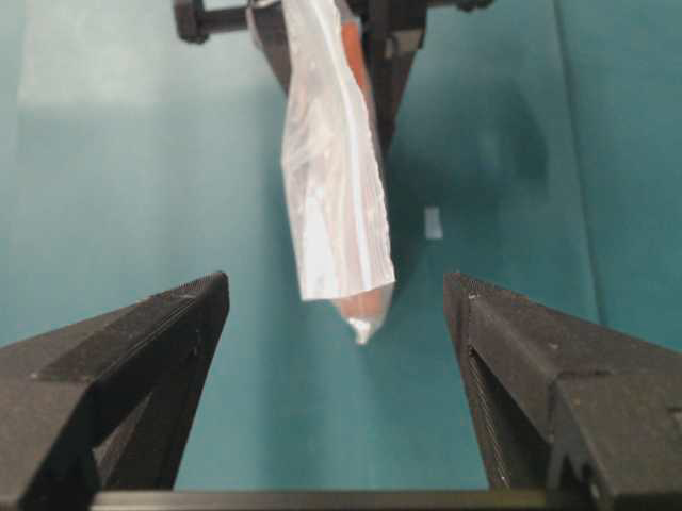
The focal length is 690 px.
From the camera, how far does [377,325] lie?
1.202 ft

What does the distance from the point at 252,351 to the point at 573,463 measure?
0.301m

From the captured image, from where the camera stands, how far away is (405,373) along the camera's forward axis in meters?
0.372

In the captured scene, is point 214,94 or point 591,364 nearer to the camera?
point 591,364

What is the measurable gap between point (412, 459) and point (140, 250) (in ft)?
0.625

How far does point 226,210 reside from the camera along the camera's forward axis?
399mm

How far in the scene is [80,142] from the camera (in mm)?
414

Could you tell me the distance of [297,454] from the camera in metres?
0.364

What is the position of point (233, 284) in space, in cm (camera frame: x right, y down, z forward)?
(-5.8, 1.1, 38.8)

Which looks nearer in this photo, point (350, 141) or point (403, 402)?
point (350, 141)

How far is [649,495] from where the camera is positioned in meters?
0.077

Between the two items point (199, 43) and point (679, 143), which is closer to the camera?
point (199, 43)

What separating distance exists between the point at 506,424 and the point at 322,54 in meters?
0.151

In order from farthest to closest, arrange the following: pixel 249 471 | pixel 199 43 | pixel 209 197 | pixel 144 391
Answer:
pixel 209 197, pixel 249 471, pixel 199 43, pixel 144 391

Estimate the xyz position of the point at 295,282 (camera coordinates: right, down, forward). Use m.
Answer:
(-0.023, 0.009, 0.386)

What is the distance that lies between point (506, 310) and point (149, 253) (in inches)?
12.14

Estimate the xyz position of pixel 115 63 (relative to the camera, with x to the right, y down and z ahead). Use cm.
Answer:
(-13.6, -12.5, 42.6)

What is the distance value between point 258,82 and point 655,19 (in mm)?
243

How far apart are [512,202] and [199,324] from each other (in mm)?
286

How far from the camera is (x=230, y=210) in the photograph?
1.308ft

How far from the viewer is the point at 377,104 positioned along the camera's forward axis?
0.331m

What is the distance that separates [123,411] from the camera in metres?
0.102

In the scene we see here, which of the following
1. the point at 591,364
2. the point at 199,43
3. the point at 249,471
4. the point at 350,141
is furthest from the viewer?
the point at 249,471
